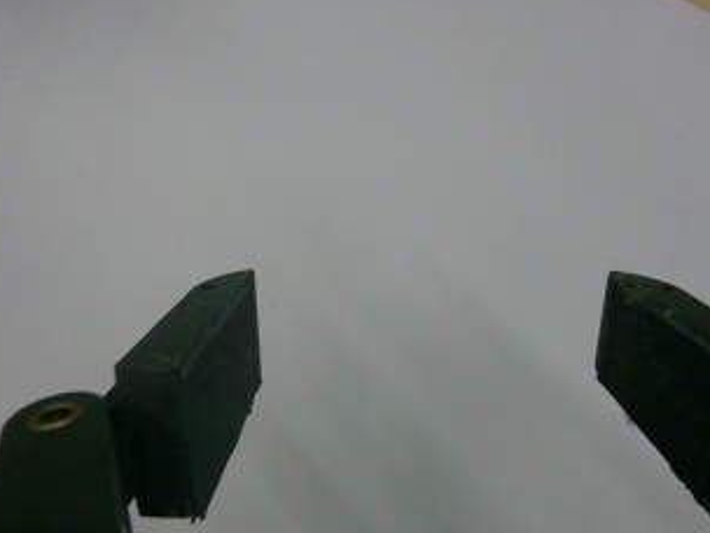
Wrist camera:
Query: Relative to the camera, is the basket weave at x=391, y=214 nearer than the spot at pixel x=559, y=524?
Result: Not in view
